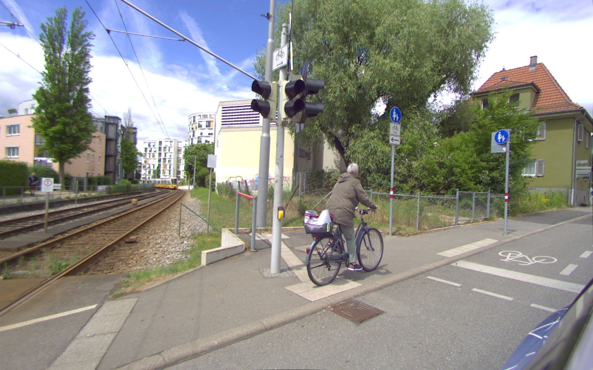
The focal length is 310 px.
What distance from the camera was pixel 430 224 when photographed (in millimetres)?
9093

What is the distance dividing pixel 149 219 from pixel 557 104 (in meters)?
29.4

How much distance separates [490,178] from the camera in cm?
1405

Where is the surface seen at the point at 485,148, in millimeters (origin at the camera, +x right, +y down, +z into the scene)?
(9745, -1592, 15475)

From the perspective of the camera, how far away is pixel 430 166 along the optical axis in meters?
16.3

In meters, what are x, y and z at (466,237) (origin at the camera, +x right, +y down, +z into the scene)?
(4.58, 1.42, 8.06)

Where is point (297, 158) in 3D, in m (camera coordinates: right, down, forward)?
(0.54, -2.21, 30.50)

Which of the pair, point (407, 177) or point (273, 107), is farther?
point (407, 177)

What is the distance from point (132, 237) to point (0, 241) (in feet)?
9.88

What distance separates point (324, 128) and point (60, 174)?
29752 millimetres

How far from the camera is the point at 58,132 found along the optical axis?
103ft

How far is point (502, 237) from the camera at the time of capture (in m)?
8.32

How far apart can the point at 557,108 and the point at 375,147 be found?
51.1 feet

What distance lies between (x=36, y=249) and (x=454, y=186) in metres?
16.6

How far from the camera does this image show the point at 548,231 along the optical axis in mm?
9833

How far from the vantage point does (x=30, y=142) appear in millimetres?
36751

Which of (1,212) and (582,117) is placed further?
(582,117)

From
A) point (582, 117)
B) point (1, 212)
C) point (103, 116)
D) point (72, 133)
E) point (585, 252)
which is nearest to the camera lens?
point (585, 252)

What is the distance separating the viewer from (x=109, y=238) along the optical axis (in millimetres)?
9256

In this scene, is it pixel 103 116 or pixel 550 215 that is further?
pixel 103 116

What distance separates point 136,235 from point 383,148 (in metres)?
14.7

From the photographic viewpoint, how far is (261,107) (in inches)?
186

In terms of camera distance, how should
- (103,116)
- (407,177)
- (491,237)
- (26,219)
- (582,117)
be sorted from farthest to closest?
(103,116) > (582,117) > (407,177) > (26,219) > (491,237)
